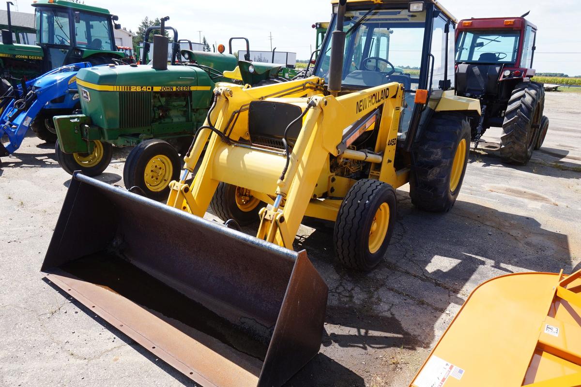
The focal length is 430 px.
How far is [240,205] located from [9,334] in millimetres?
2310

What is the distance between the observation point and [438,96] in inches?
197

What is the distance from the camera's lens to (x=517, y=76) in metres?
8.95

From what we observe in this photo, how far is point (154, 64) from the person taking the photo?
20.4ft

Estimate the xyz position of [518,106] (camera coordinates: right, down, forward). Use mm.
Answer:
(4299, -1649, 8062)

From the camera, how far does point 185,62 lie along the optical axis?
757 cm

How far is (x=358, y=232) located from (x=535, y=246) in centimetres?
245

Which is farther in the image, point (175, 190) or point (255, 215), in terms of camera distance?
point (255, 215)

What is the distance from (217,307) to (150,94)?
417 centimetres

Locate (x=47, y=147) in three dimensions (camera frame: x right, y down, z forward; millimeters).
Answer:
(-4711, -888, 8289)

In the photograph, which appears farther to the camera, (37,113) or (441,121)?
(37,113)

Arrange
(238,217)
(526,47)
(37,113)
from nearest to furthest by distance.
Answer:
(238,217)
(37,113)
(526,47)

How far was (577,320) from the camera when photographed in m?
2.29

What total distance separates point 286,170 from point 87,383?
181 cm

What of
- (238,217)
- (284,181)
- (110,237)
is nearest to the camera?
(284,181)

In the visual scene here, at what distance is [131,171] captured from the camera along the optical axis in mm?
4996

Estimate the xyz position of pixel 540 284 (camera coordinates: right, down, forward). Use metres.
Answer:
(1.53, 0.56, 2.63)

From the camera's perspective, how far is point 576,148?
10992 mm

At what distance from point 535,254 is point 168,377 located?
378 centimetres

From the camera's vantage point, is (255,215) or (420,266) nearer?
(420,266)

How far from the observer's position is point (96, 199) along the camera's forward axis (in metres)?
3.51

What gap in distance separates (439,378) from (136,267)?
2414mm

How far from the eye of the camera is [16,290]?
325 centimetres
